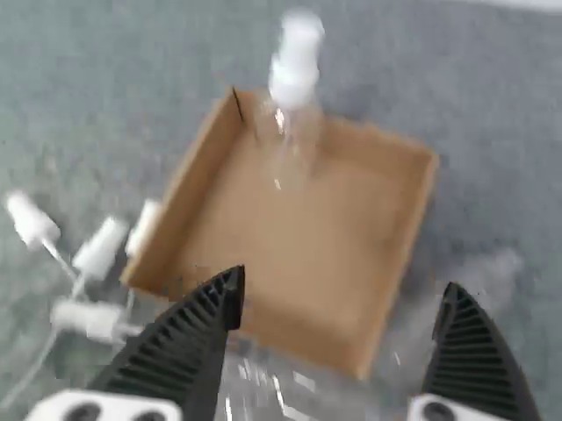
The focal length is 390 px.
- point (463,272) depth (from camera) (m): 0.294
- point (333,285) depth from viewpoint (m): 0.287
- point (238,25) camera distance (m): 0.387
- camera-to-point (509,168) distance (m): 0.328
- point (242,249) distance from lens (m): 0.298
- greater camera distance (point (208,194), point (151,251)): point (208,194)
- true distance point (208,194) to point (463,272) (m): 0.200
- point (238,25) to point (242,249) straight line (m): 0.229
